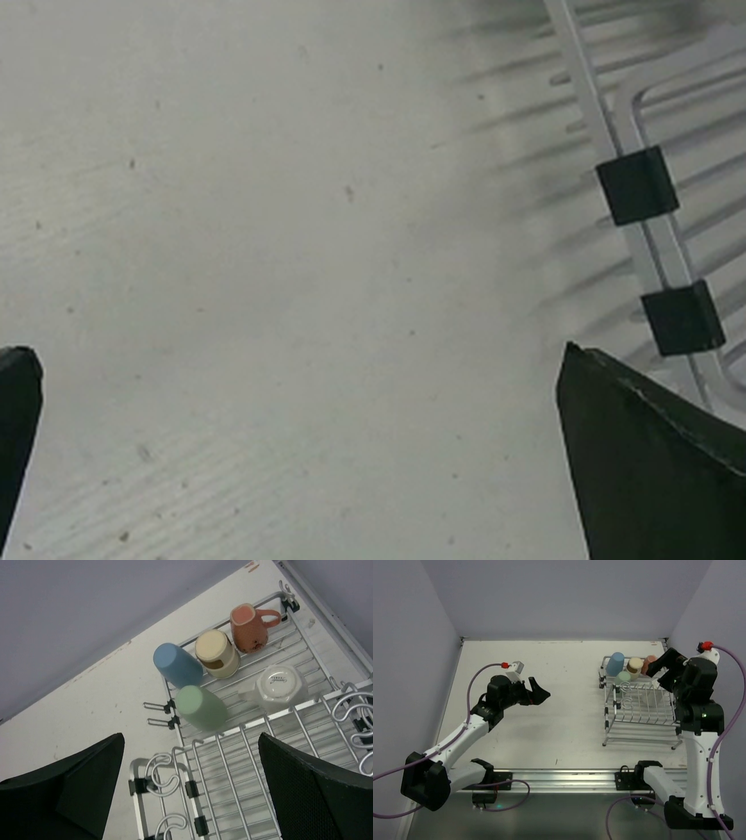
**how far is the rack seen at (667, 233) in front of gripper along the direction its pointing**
7 inches.

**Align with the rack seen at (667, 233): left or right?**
Right.

